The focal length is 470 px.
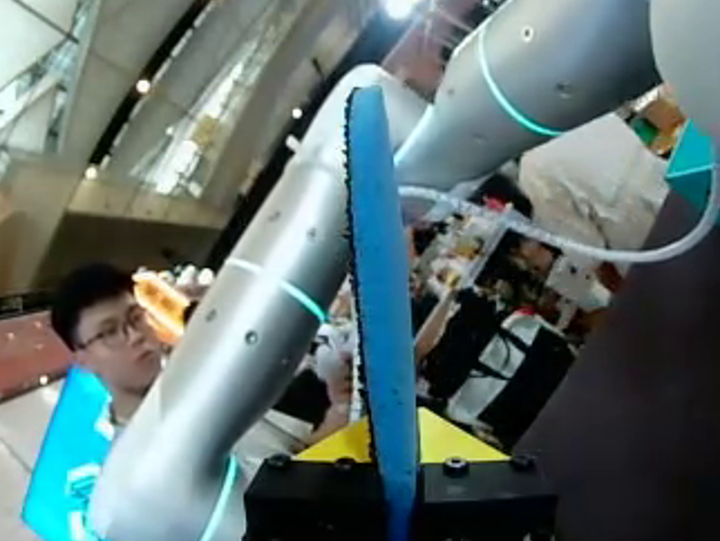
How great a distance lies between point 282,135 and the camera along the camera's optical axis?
24.509 feet

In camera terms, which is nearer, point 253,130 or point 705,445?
point 705,445

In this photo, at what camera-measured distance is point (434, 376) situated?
4.740ft

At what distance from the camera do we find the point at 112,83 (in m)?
4.893

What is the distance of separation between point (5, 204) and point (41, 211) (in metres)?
0.636

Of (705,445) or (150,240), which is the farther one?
(150,240)

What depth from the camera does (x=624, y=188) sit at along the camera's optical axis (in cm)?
108.7

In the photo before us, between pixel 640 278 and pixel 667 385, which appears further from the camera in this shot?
pixel 640 278

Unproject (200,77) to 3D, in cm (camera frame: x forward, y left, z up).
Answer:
(609.0, 234.7, 271.9)

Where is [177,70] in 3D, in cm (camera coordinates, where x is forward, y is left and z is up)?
(565.8, 253.2, 265.5)

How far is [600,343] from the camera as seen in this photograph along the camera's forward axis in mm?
826

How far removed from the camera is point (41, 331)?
10.936ft

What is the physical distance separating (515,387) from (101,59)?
5.457m

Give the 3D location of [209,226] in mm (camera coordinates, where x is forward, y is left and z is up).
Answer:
(7853, 2620, 724)

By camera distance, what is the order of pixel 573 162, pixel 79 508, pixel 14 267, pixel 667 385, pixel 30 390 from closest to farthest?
pixel 667 385
pixel 573 162
pixel 79 508
pixel 30 390
pixel 14 267

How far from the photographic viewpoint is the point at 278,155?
7.529m

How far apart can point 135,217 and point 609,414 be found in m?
6.953

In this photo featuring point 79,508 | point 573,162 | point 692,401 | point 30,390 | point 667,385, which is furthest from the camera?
point 30,390

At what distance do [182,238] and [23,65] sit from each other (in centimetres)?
429.6

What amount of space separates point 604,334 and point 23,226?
5.796m

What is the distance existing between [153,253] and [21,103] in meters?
3.671

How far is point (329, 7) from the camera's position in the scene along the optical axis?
6.396 metres

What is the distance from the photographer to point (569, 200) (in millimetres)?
1186
